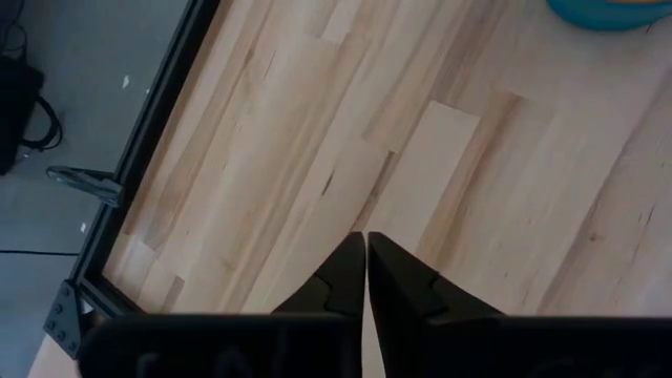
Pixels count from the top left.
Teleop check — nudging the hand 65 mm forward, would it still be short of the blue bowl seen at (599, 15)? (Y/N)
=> Y
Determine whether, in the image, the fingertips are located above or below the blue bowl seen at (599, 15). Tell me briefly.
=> The fingertips appear below the blue bowl seen at (599, 15) in the image.
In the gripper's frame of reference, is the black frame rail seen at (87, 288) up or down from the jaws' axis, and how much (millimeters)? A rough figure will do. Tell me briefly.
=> The gripper should go 168 mm down.
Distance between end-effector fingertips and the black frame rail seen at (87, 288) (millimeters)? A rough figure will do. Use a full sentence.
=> The distance separating the black frame rail seen at (87, 288) from the fingertips is 392 mm.
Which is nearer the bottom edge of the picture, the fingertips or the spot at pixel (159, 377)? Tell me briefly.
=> The spot at pixel (159, 377) is closer to the bottom edge than the fingertips.
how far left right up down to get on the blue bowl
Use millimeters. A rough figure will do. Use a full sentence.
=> In the wrist camera view, aligning the jaws with the blue bowl takes a move of 161 mm right and 90 mm up.
